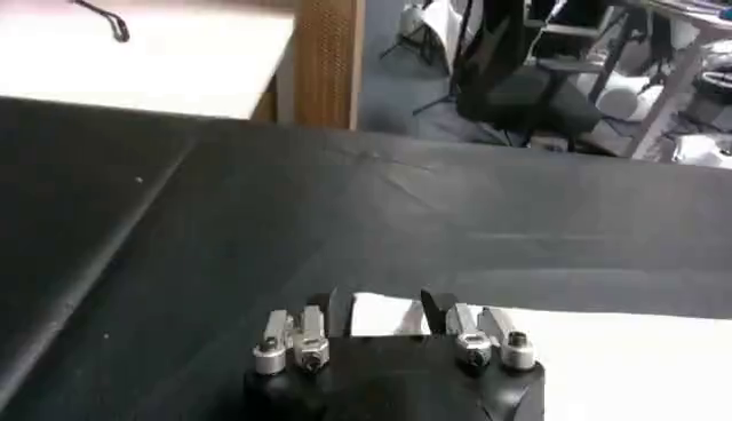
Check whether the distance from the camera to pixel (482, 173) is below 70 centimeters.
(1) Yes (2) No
(1)

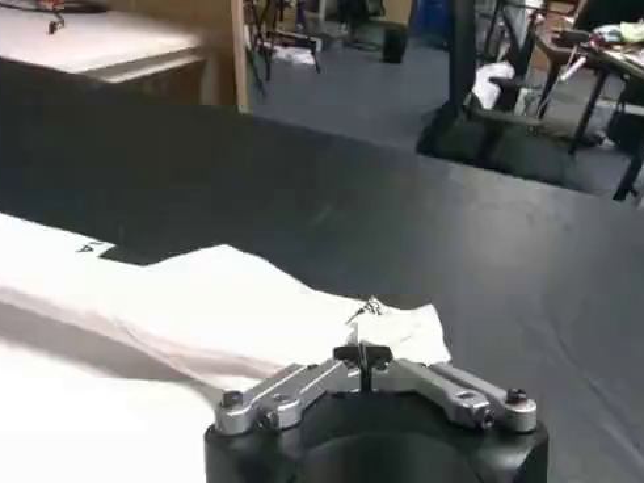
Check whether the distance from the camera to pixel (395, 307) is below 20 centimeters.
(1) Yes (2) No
(2)

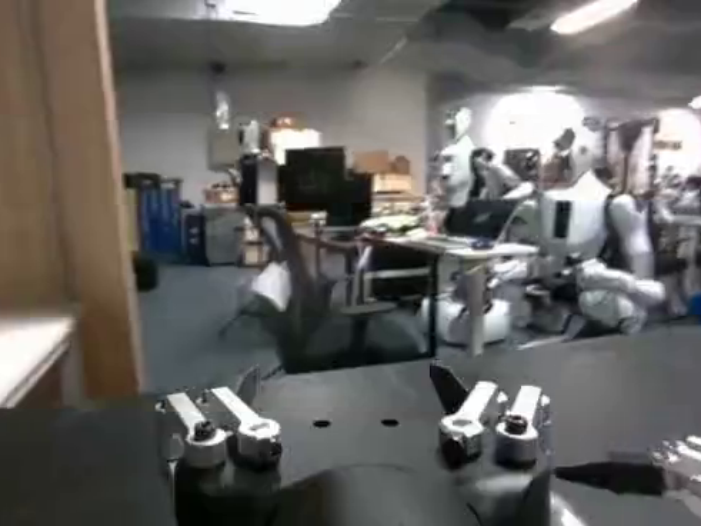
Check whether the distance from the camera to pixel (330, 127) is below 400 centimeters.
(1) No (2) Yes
(1)

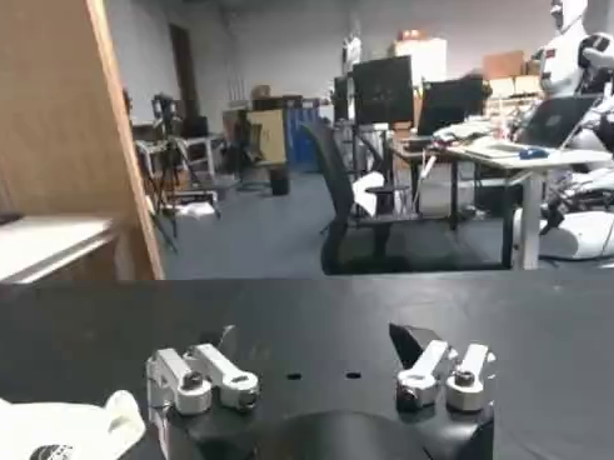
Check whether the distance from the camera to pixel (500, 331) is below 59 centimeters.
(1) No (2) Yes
(2)

